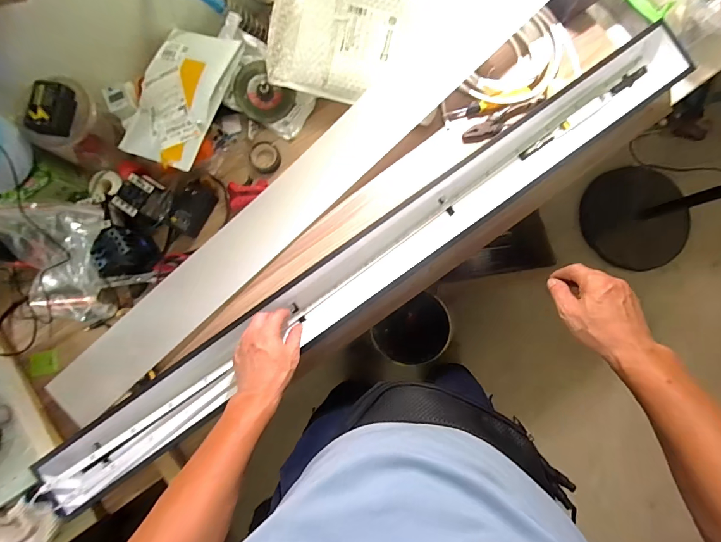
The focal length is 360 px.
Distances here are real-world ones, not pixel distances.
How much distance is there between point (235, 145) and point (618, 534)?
69.42 inches

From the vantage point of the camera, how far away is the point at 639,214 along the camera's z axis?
4.416ft

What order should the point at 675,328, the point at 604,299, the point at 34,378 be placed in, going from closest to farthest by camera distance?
1. the point at 604,299
2. the point at 34,378
3. the point at 675,328

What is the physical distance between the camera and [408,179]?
2.189ft

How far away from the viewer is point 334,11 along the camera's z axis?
1.874 ft

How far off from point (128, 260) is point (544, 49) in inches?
32.23

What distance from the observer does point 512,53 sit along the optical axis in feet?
2.12

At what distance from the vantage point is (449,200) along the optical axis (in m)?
0.60

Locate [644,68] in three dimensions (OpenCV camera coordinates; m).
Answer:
(0.493, -0.352, 0.620)

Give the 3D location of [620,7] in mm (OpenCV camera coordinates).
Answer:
(501, -507, 689)

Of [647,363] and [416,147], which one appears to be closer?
[647,363]

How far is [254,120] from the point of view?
0.64m

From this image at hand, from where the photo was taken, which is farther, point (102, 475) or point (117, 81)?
point (117, 81)

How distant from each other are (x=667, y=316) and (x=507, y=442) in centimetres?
158.4

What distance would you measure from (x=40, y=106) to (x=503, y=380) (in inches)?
56.30

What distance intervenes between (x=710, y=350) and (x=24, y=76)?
2.25m

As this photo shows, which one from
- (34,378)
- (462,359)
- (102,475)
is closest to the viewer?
(102,475)

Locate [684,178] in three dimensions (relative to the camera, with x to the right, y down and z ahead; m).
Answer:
(1.165, -0.331, 1.286)

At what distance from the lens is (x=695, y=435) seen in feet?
1.03

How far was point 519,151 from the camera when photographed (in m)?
0.61

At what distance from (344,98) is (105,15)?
38.2 centimetres

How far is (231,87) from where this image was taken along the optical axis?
0.63 metres

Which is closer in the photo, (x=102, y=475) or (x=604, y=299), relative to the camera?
(x=604, y=299)
